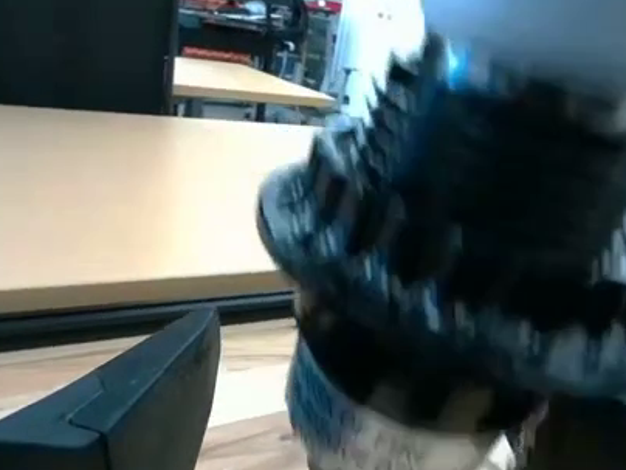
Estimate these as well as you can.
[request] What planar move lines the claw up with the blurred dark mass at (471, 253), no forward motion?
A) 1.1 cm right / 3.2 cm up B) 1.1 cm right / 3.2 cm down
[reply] A) 1.1 cm right / 3.2 cm up
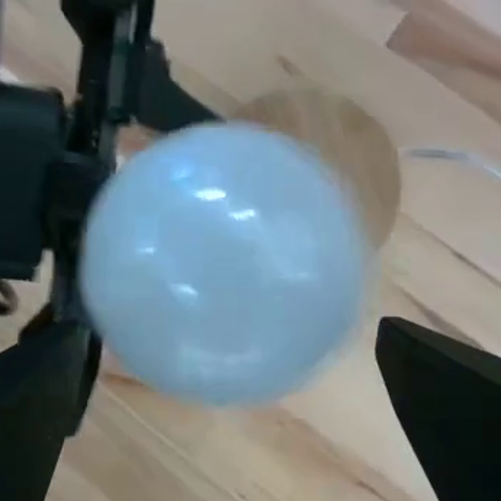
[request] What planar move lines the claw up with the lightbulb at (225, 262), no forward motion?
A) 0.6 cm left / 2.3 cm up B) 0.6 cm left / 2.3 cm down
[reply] A) 0.6 cm left / 2.3 cm up
